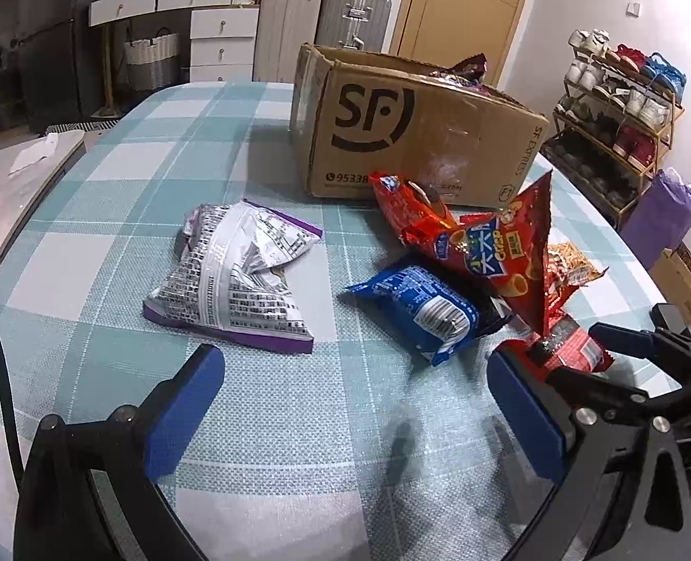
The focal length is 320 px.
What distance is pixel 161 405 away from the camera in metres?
0.069

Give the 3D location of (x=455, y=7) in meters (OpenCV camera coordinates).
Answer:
(0.766, -1.914, 1.487)

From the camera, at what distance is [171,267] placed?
0.170m

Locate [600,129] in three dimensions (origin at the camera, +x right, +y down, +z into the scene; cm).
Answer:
(130.1, -74.1, 106.1)

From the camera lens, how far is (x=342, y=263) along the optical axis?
0.198 m

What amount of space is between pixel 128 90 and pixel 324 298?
1984 millimetres

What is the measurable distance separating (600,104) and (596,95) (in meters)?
0.193

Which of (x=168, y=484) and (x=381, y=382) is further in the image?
(x=381, y=382)

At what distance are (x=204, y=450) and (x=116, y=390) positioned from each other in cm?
5.3

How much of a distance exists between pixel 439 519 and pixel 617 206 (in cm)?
163.0

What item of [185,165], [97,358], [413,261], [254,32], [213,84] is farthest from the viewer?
[254,32]

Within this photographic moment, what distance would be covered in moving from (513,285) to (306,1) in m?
1.657

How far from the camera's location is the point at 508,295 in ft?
0.471

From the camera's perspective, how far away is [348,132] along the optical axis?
194mm

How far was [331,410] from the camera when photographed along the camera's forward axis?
13.5 cm

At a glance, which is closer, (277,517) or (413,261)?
(277,517)

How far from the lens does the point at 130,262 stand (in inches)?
6.51

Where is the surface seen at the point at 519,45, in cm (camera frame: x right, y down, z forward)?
(139.4, -186.2, 169.6)

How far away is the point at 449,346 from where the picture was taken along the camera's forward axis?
0.471 feet

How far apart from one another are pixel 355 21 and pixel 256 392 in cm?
169.7

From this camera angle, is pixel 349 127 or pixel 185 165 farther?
pixel 185 165

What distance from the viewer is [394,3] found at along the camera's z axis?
1463mm

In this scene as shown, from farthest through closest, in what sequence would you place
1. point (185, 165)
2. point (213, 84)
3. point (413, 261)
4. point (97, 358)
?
1. point (213, 84)
2. point (185, 165)
3. point (413, 261)
4. point (97, 358)
